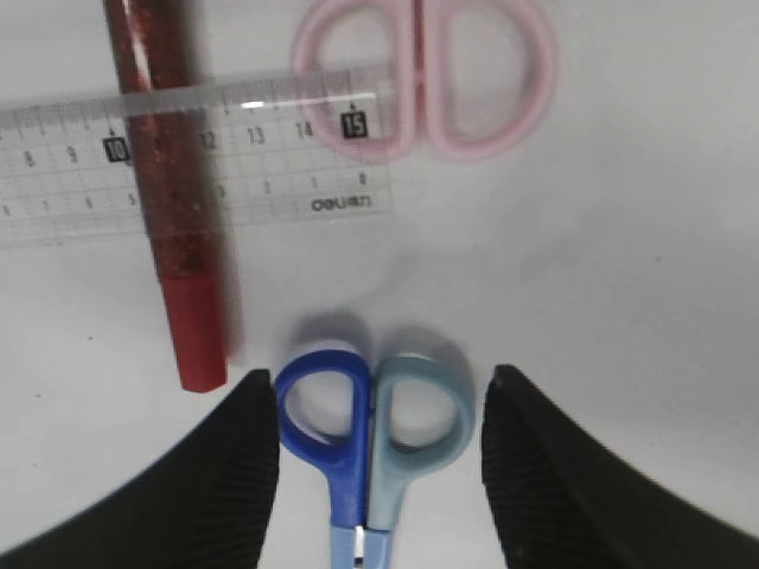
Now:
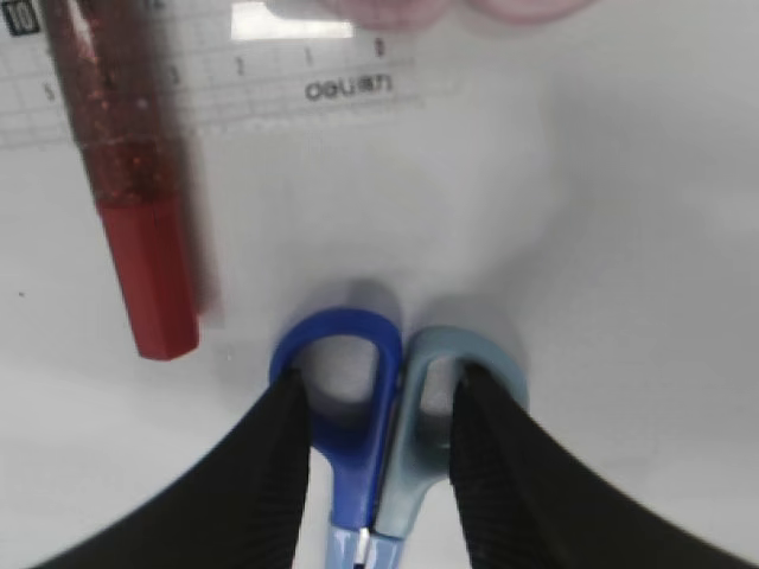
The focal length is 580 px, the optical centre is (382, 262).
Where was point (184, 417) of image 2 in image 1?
hidden
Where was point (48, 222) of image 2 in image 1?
[118, 283]
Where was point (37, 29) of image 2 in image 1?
[127, 157]
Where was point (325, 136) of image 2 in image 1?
[327, 228]
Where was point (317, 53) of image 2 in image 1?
[320, 181]
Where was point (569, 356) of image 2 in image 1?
hidden
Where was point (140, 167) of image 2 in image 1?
[192, 250]
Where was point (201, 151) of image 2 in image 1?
[235, 236]
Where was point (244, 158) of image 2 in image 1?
[267, 242]
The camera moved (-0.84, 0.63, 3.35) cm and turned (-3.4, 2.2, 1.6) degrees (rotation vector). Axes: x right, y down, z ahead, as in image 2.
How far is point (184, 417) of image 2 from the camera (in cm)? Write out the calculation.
Same point in image 1: hidden, so can't triangulate
Depth ≈ 13.5 cm
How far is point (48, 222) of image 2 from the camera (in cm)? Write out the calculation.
Same point in image 1: (118, 283)
Lens distortion: small
With the camera's turn undone = (118, 283) rotated by (3.4, -2.2, -1.6) degrees = (91, 256)
Shift in x = 91 - 48 = 43 px
Pixels from centre = 91 - 382 = -291 px
Depth = (focal length * move right - pixels from centre * move ahead) / shift = (580 * (-0.84) - (-291) * 3.35) / 43 = (-487.2 - (-974.85)) / 43 = 487.65 / 43 = 11.3 cm
